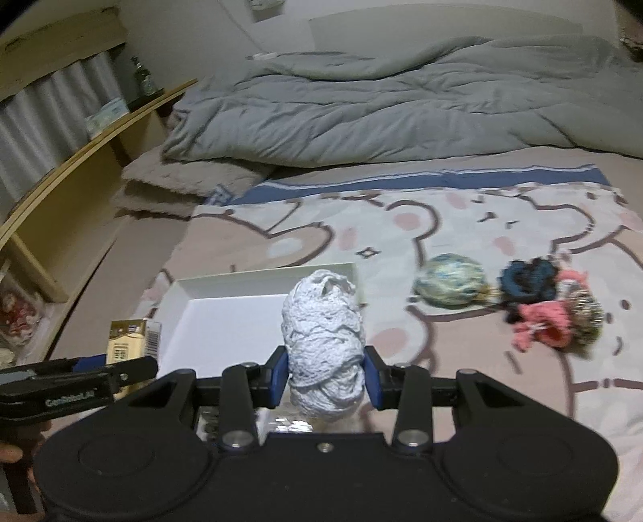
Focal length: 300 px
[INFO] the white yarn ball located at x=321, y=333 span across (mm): 36
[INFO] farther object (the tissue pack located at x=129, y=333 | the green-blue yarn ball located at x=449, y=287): green-blue yarn ball
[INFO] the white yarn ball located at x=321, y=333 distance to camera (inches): 5
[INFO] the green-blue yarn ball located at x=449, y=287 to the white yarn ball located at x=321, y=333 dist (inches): 11
